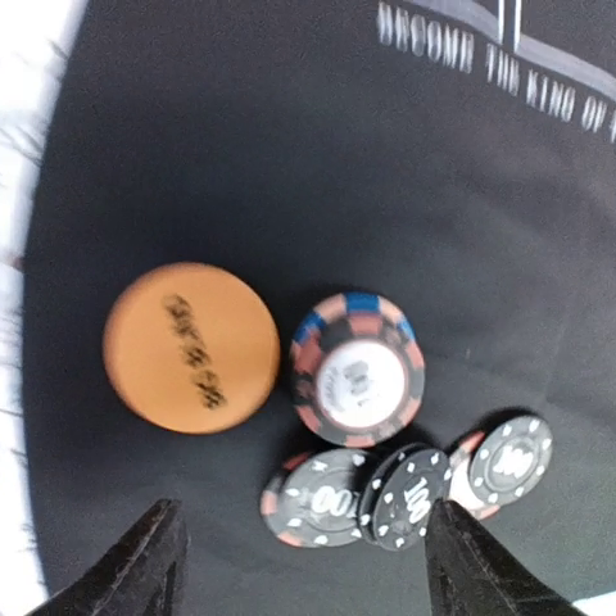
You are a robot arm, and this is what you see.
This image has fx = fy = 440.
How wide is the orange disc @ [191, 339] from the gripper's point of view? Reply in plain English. The orange disc @ [191, 339] has a width of 50 millimeters.
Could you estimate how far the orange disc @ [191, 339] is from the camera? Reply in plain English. The camera is separated from the orange disc @ [191, 339] by 119 millimeters.
